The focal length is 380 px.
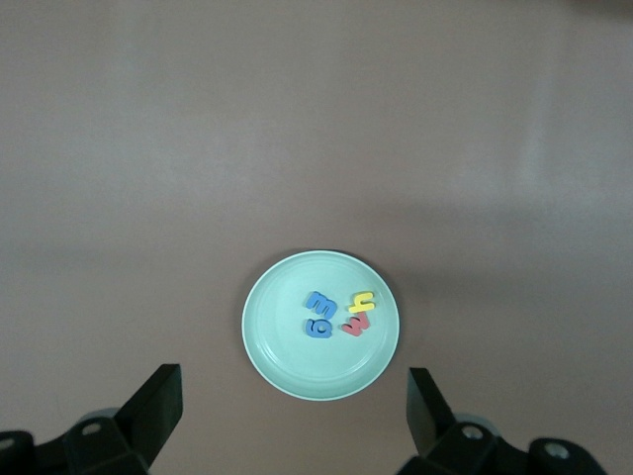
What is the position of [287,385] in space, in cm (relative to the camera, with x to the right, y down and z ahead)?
(-4.3, 19.0, 50.5)

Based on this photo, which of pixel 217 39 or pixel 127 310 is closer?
pixel 217 39

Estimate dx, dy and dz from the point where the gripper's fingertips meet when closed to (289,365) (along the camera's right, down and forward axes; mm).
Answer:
(-30, 104, 351)

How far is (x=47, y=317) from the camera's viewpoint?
19.93 inches

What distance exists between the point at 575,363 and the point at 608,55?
402mm

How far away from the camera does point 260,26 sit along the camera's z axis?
0.461m

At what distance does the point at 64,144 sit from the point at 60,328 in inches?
9.47

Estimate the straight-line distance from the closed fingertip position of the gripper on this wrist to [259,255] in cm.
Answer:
34.5

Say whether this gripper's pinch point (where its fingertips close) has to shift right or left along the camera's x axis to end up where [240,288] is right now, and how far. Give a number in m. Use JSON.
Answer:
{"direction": "left", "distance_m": 0.093}

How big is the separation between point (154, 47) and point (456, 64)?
37.0cm

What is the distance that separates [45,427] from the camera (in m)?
0.527

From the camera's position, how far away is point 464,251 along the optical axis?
50.2 cm

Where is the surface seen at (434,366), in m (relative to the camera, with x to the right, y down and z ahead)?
(0.158, 0.171, 0.523)

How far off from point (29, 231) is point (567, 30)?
721mm

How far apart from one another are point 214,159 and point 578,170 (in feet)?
1.528

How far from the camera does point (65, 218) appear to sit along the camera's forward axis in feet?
1.603

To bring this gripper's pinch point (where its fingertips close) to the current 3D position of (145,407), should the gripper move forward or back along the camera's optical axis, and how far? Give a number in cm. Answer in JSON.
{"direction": "back", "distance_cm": 4.6}

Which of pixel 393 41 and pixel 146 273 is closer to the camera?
pixel 393 41

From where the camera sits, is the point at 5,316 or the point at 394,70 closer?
the point at 394,70

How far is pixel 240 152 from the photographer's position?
48.1cm

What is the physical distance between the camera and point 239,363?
51.9 cm

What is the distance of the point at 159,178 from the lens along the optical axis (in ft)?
1.587

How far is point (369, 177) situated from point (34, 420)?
56.4cm

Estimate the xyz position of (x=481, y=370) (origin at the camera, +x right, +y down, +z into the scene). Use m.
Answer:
(0.222, 0.177, 0.525)

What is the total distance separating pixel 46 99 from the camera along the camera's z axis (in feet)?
1.538
